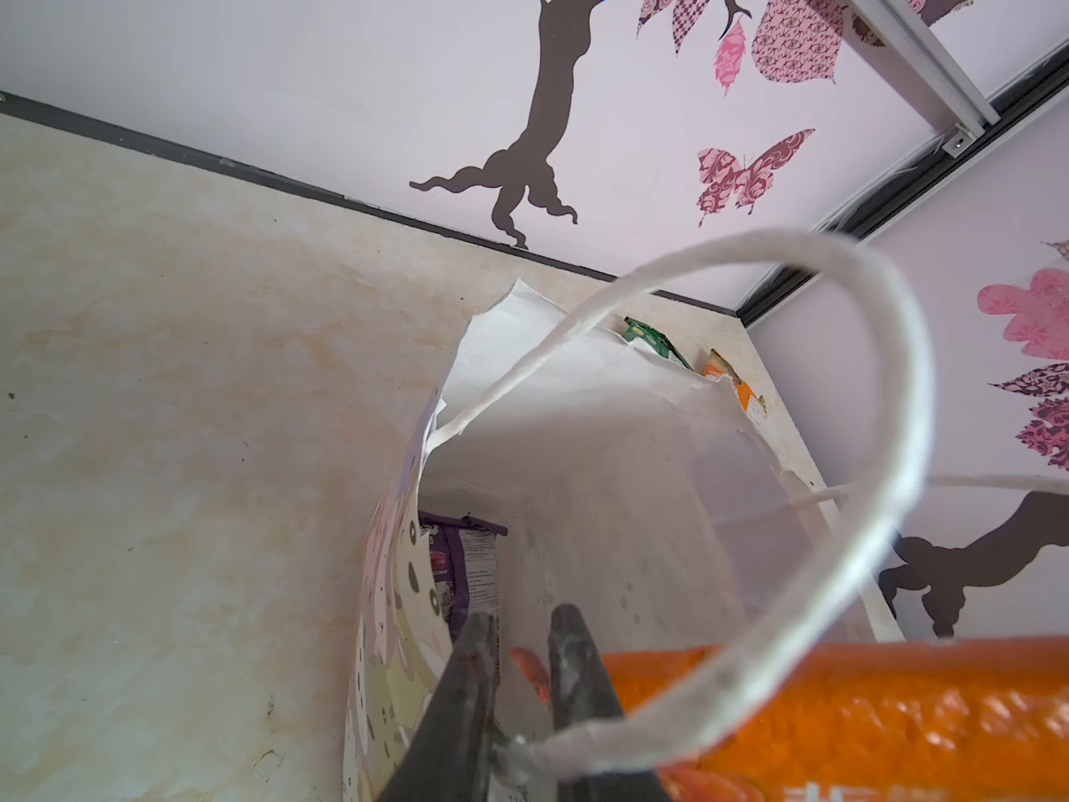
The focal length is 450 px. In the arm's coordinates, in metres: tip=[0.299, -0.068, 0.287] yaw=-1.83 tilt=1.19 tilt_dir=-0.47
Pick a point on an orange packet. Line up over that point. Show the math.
Orange packet: pixel (974, 720)
Going straight down, the gripper lands at: (319, 724)
Offset right in the picture ≈ 0.071 m
Offset up in the picture ≈ -0.014 m
Picture right, in the arm's axes = (cos(yaw), sin(yaw)) = (cos(-1.83), sin(-1.83)) = (-0.256, -0.967)
Picture up, in the arm's axes = (-sin(yaw), cos(yaw)) = (0.967, -0.256)
Move = offset right * picture right + offset up * picture up = 0.071 * (-0.256, -0.967) + (-0.014) * (0.967, -0.256) = (-0.032, -0.065) m
Goal = tip + move = (0.299, -0.068) + (-0.032, -0.065) = (0.267, -0.133) m
Distance to move = sqrt((-0.032)^2 + (-0.065)^2) = 0.072 m
Lined up before moving (within 0.02 m)? 0.072 >= 0.02, so no
